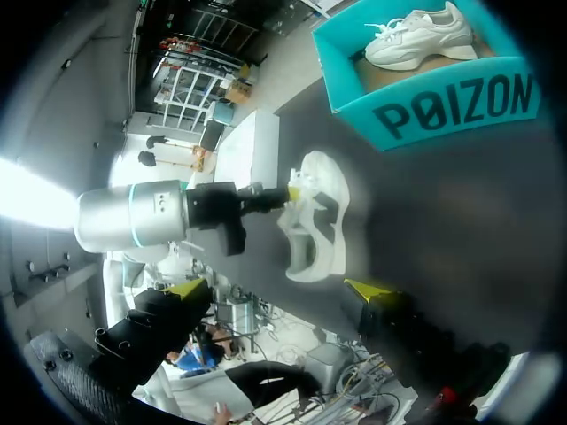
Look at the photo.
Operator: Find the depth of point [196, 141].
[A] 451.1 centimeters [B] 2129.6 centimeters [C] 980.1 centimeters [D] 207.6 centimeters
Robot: A
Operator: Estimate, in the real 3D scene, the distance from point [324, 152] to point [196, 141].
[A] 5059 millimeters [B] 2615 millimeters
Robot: A
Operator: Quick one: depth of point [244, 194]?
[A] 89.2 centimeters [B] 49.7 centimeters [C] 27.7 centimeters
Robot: C
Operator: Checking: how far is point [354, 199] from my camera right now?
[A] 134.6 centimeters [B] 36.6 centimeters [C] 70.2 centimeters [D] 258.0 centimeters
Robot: B
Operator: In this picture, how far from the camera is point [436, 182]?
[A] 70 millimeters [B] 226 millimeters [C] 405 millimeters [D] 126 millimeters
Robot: B
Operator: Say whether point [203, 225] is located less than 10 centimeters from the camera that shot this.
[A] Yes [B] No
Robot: B
